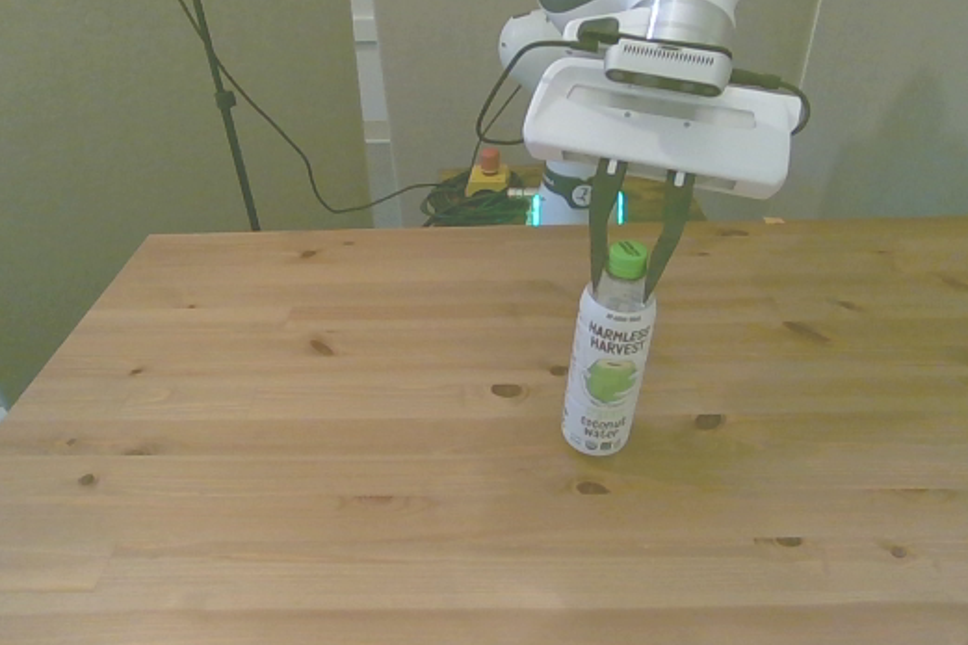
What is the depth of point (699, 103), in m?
0.553
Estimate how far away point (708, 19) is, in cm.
54.2
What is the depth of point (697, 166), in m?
0.539
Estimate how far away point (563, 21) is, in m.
0.627
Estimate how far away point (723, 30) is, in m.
0.549
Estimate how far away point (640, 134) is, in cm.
55.3
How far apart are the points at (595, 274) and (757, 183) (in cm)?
13.5
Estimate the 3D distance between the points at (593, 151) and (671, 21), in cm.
11.0
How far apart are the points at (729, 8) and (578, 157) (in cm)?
15.7
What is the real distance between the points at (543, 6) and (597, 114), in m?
0.136
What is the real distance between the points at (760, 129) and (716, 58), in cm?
6.3
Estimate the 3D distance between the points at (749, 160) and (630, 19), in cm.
14.1
